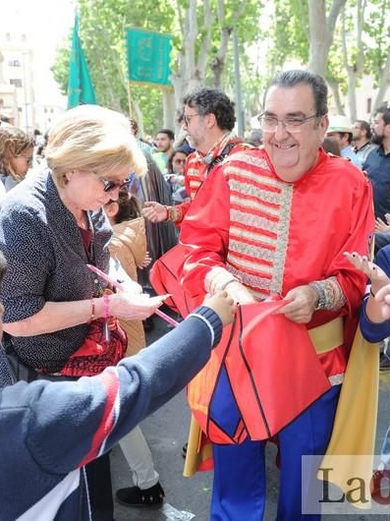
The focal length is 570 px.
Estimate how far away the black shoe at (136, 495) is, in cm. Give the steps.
Opposite edges: (116, 499), (164, 494)
Physical size across the view ≈ 27.3 cm
Size in the image = √((164 − 116)² + (499 − 494)²) = 48 px
Depth = focal length × physical size ÷ size in the image = 570 × 27.3 ÷ 48 = 324.2 cm
